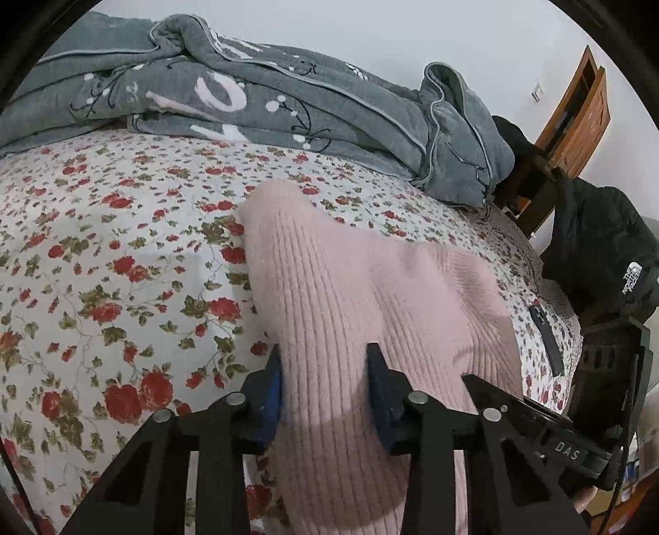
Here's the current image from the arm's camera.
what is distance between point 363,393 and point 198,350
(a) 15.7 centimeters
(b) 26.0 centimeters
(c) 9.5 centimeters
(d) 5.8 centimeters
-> c
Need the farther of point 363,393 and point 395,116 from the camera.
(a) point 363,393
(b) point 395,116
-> b
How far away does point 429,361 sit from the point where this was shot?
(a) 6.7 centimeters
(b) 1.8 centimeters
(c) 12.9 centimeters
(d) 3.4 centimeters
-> c
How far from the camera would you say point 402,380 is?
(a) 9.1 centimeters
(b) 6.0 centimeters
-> a
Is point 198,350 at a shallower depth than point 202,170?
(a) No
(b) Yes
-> b
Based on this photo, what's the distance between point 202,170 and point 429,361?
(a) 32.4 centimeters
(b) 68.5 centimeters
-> a
